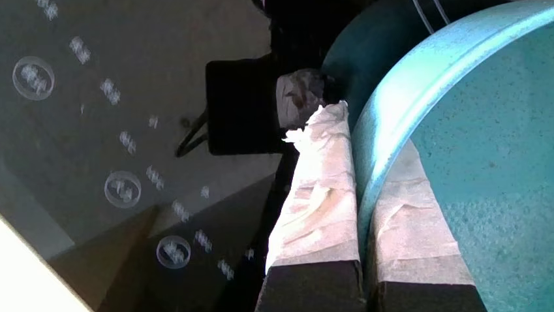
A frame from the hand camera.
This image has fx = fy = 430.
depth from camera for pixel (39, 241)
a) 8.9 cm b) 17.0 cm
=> b)
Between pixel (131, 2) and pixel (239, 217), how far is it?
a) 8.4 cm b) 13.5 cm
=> a)
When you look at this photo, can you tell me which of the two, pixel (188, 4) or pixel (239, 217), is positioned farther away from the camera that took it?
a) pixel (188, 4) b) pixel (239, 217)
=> b)
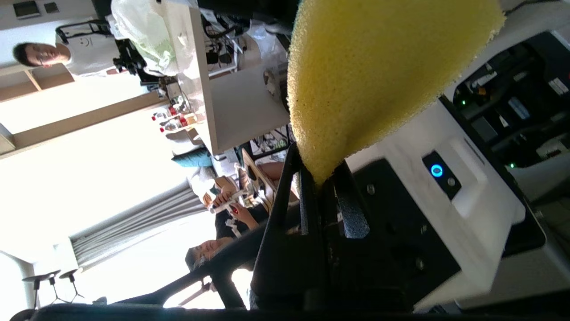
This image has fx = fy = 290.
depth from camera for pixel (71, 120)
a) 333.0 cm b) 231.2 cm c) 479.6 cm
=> a)
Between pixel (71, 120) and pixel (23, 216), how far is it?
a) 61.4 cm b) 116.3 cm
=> b)
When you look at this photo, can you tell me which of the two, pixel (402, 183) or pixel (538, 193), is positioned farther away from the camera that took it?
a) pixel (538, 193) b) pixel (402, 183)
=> a)
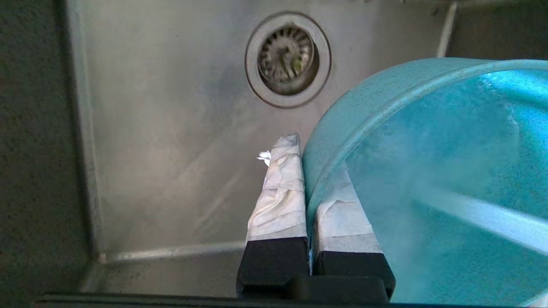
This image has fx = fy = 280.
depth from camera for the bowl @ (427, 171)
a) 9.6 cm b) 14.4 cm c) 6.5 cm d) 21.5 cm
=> b)
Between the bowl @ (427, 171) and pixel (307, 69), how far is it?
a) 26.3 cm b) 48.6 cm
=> a)
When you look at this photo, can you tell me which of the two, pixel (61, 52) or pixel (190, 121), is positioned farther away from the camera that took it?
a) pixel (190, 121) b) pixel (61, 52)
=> a)
